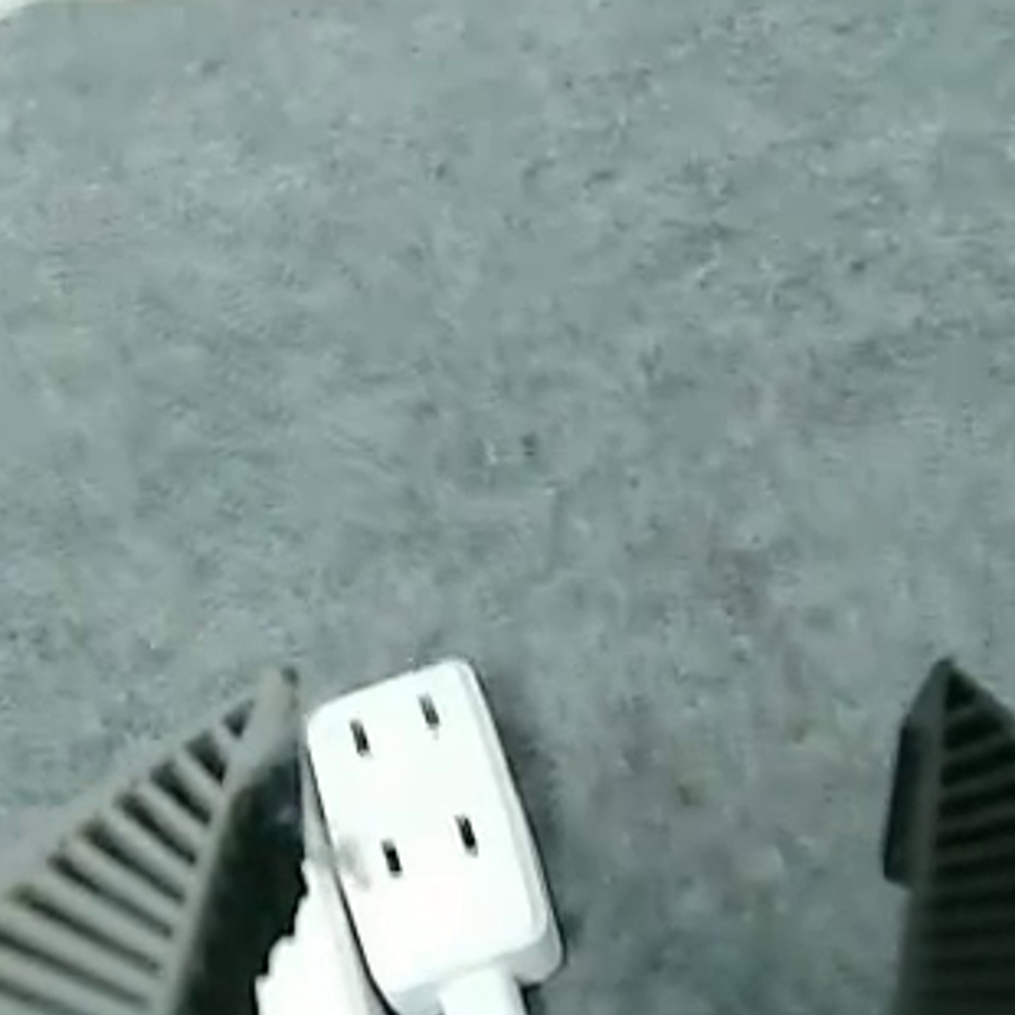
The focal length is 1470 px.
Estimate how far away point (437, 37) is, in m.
0.40
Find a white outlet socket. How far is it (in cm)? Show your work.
Pixel: (437, 846)
Edge pixels: (341, 892), (528, 830)
Size in the image = √((528 - 341)² + (892 - 830)²) = 197 px
Actual size ≈ 2.9 cm
Distance = focal length × actual size / size in the image = 1470 × 2.9 / 197 = 21.6 cm
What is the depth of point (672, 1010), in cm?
21.8
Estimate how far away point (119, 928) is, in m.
0.09
